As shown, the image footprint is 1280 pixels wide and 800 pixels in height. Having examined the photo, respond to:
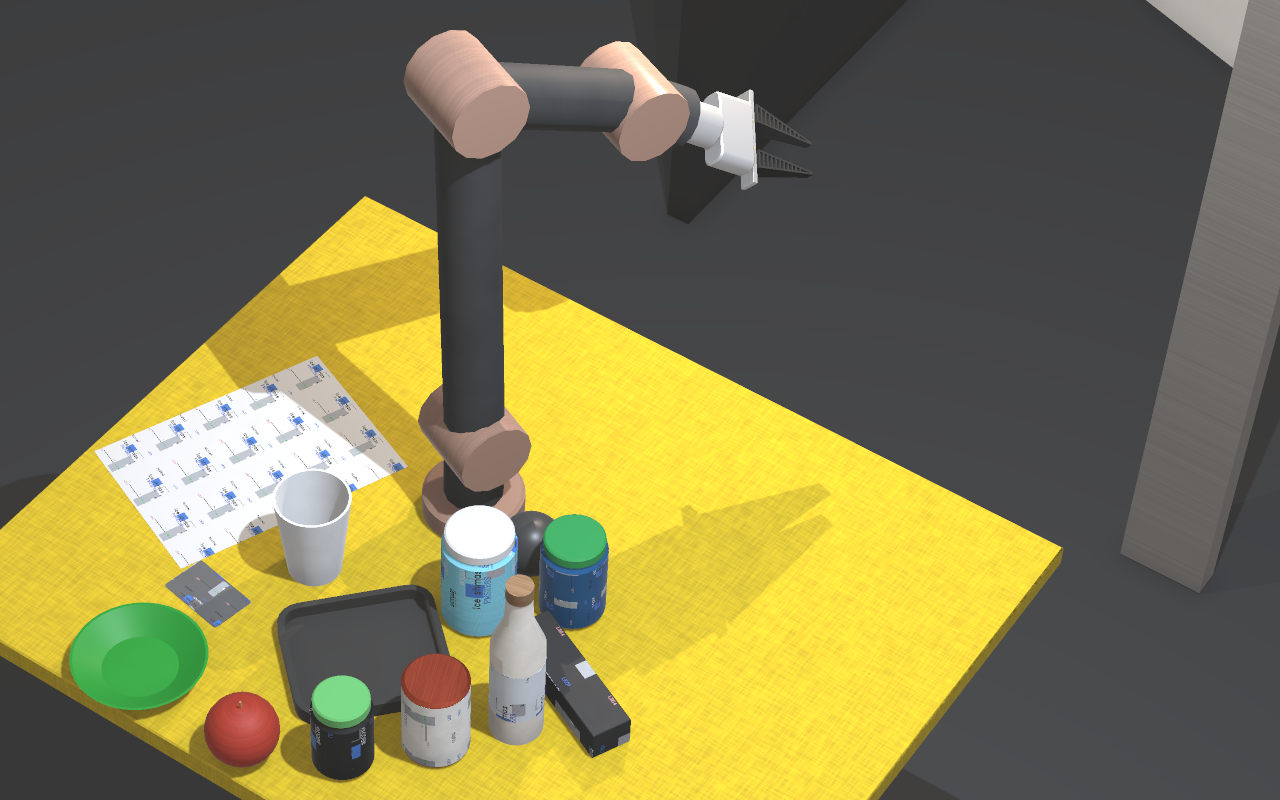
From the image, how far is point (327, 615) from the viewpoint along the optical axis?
3625 mm

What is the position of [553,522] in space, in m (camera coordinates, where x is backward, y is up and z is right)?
(-3.581, -0.134, -0.095)

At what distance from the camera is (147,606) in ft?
11.804

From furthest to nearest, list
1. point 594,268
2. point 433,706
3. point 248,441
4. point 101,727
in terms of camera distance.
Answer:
point 594,268 > point 101,727 > point 248,441 > point 433,706

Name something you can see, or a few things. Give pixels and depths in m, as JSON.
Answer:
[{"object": "tray", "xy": [359, 642], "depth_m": 3.601}, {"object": "jar", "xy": [573, 570], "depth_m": 3.557}]

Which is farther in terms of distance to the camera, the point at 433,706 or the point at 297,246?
the point at 297,246

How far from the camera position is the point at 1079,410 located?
5140mm

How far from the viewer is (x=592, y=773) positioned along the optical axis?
3495 millimetres

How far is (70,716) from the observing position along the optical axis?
4.635m

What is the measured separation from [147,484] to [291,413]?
19.6cm

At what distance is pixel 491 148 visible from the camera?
3279 mm

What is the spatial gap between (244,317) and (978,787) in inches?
52.80

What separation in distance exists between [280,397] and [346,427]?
92mm

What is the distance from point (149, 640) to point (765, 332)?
72.33 inches

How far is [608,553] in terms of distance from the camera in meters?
3.581

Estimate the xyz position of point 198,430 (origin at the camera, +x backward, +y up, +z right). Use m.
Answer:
(-3.812, -0.036, -0.516)

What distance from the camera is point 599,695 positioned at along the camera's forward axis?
138.57 inches

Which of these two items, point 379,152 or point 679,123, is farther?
point 379,152
